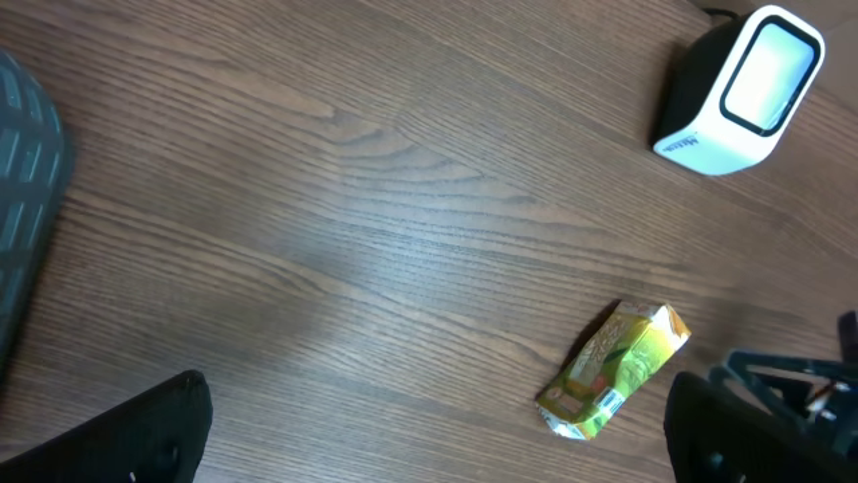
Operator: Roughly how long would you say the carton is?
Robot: 14.0 centimetres
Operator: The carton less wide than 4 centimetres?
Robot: no
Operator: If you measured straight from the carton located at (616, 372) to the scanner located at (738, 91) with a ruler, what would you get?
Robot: 25.8 centimetres
